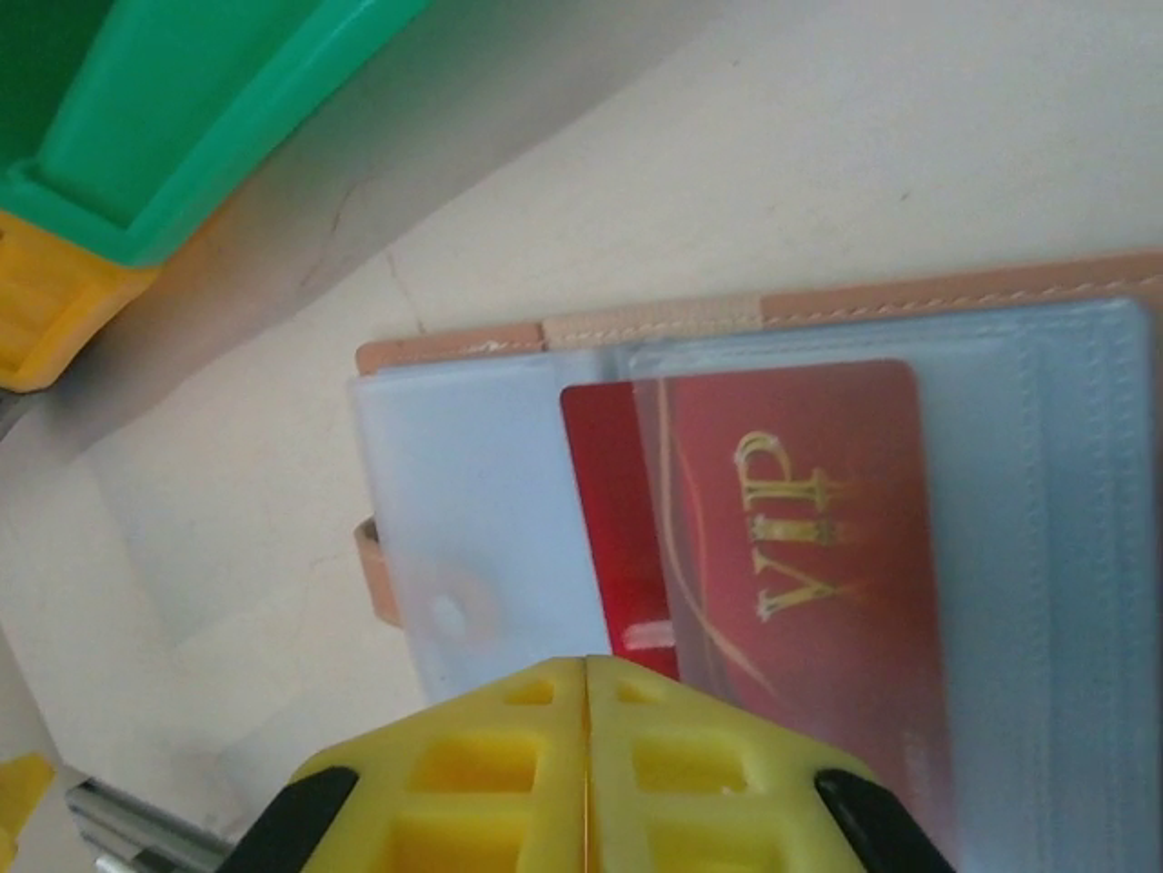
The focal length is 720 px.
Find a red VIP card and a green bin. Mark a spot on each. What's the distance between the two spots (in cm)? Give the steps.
Red VIP card: pixel (785, 471), depth ≈ 10.4 cm
Green bin: pixel (142, 104), depth ≈ 11.8 cm
Offset in the image plane ≈ 11.9 cm
Depth offset = 11.8 − 10.4 = 1.4 cm
Straight-line distance = √(offset in the image plane² + depth offset²) = √(11.9² + 1.4²) = 12.0 cm
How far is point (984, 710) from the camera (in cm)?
9.7
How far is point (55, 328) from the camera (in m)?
0.20
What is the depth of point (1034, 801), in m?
0.10
